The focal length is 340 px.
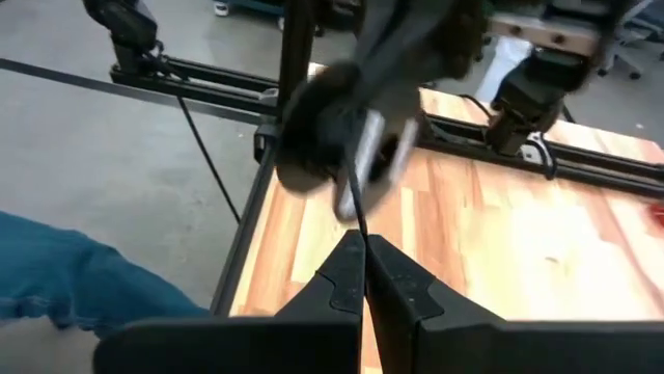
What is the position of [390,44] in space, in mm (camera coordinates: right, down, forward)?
(28, -71, 163)

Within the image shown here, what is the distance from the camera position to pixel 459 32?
0.170m

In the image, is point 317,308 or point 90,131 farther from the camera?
point 90,131

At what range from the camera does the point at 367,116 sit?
166mm

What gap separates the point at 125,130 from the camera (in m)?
1.445

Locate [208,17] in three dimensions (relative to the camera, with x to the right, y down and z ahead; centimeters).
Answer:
(-81.4, -111.5, 216.3)

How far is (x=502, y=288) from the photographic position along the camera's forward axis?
41.2 centimetres

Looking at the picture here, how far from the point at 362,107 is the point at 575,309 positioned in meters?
0.422

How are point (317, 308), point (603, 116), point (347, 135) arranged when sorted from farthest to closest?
point (603, 116), point (347, 135), point (317, 308)

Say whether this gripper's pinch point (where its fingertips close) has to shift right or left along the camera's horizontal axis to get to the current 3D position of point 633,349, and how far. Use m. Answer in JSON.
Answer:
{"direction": "right", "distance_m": 0.022}

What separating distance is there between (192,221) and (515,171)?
1.068 metres

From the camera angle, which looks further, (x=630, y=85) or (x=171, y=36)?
(x=630, y=85)

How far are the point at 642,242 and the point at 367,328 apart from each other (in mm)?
469

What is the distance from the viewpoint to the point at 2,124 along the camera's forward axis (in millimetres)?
1344

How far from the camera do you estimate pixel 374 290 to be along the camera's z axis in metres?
0.088

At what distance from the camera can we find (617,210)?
0.545m

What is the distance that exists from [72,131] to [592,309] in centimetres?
175.9

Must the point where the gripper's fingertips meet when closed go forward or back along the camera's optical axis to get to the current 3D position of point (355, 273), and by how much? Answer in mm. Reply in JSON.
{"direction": "back", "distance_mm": 34}

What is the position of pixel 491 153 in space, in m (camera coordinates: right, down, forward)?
(0.263, -0.060, 0.557)

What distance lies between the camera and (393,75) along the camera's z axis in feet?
0.539

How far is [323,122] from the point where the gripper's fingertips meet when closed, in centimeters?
7.4

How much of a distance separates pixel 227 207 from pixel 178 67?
80.9 centimetres

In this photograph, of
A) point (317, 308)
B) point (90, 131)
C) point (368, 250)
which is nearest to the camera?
point (317, 308)

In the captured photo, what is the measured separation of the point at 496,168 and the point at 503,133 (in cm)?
6.0

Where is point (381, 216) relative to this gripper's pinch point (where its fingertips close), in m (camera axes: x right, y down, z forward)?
(0.053, 0.018, 0.340)

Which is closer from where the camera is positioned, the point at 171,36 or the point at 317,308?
the point at 317,308

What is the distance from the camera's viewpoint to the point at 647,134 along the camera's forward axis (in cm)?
231.9
